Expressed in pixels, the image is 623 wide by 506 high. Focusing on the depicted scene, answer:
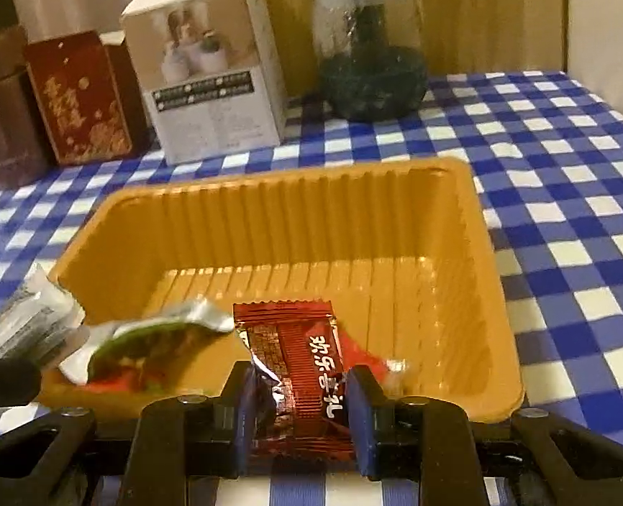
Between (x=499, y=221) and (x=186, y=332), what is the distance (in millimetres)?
248

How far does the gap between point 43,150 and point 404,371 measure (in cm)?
54.5

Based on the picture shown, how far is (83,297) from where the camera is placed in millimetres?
339

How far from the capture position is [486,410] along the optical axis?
19.5 centimetres

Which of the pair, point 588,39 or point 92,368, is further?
point 588,39

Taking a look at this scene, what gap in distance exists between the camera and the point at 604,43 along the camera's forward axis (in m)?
0.544

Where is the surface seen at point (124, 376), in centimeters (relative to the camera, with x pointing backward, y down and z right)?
(-28.6, 7.0, -10.6)

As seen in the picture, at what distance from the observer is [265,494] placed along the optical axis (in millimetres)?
247

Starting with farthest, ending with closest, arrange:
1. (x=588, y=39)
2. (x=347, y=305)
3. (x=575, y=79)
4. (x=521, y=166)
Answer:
(x=575, y=79), (x=588, y=39), (x=521, y=166), (x=347, y=305)

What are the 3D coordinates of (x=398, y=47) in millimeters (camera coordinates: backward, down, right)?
(-536, -218, 93)

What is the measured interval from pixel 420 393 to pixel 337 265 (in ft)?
0.429

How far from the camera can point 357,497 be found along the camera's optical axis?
23.8 cm

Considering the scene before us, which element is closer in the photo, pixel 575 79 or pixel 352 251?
pixel 352 251

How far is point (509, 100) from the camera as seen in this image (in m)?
0.595

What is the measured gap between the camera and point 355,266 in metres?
0.385

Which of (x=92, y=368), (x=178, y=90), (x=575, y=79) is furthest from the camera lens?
(x=575, y=79)

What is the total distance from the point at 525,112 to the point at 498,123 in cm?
4.6

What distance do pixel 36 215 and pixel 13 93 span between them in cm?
16.2

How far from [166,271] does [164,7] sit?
27.0cm

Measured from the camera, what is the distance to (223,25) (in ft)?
1.628

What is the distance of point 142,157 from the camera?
24.33 inches

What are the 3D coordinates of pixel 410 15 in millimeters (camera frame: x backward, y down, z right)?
(-526, -252, 106)

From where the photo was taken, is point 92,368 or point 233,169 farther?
point 233,169
